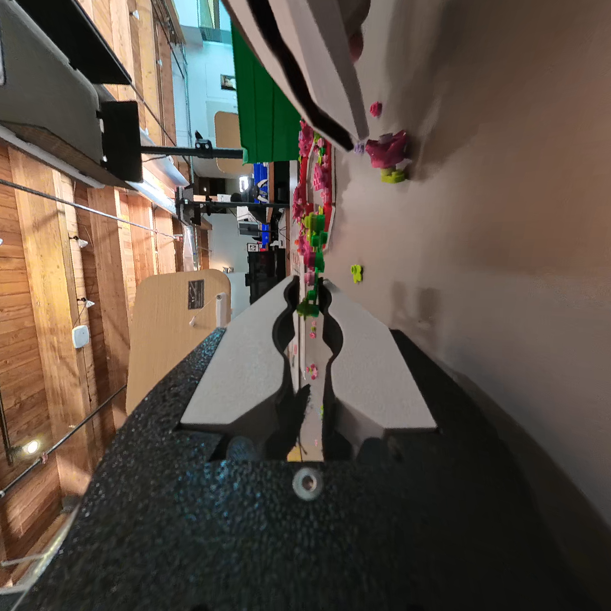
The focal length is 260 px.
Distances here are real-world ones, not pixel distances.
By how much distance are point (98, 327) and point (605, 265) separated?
17.484 ft

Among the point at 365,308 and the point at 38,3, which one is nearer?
the point at 365,308

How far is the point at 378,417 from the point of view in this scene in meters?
0.066

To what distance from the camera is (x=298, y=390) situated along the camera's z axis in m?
0.544

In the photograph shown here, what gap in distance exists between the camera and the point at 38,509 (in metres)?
2.953

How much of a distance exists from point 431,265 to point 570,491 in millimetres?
81

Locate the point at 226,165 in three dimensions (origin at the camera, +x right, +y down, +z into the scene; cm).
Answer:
(-53.5, -93.9, 172.6)

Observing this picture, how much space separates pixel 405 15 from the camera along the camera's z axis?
0.129 metres

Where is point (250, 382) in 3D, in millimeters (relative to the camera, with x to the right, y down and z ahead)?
(-16, 22, 74)

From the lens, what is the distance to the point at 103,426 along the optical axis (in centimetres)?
414.5

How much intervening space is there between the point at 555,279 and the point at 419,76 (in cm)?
11.4

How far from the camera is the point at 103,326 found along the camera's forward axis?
4234 mm

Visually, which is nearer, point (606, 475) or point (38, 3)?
point (606, 475)

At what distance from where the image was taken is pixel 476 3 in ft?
0.286

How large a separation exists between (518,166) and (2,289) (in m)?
4.032

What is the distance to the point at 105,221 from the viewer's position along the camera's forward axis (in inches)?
159.72

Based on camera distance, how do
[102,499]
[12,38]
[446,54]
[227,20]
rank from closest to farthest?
1. [102,499]
2. [446,54]
3. [12,38]
4. [227,20]

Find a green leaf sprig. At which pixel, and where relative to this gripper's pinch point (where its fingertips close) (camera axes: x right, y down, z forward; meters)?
(309, 302), offset (0.002, 0.014, -0.028)
